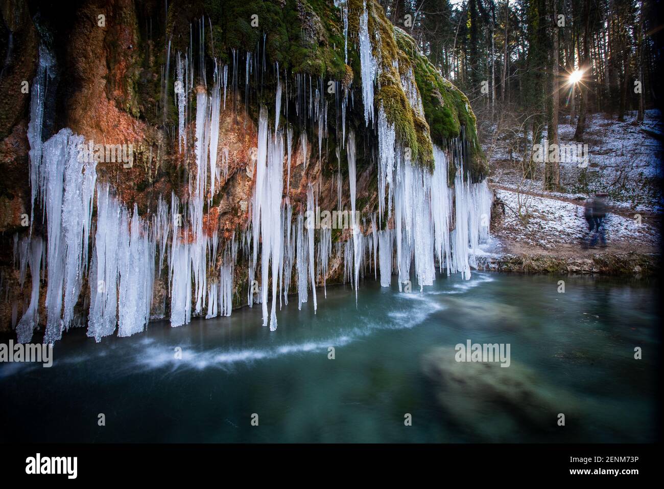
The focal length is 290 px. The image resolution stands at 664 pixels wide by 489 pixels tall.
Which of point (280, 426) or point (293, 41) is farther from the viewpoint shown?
point (293, 41)

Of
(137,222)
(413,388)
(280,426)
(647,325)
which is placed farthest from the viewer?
(647,325)

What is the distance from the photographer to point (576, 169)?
20234mm

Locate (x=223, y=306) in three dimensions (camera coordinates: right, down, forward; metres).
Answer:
(-2.73, 1.55, 7.37)

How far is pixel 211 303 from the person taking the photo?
7.14 metres

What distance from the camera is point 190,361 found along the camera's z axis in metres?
5.21

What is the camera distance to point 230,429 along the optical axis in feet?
12.0

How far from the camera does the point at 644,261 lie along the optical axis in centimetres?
1104

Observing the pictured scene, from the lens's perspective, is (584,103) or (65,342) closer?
(65,342)

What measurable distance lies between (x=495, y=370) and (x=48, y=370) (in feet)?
24.6

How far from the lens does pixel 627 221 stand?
1396 centimetres

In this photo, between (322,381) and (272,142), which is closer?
(322,381)

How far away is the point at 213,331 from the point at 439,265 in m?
11.9

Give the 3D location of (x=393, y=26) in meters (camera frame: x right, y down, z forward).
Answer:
(1.61, -5.76, 7.71)

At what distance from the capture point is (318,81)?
5.39 meters

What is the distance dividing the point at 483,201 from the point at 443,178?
6522 mm

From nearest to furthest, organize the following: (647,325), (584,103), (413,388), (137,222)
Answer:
(413,388) < (137,222) < (647,325) < (584,103)

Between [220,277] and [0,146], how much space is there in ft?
13.9

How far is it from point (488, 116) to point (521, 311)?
2171 centimetres

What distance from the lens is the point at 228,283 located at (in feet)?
23.9

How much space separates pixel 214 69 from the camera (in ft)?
16.2

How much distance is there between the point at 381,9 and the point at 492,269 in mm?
10835

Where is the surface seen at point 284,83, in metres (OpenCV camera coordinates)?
(-0.86, -2.93, 5.31)
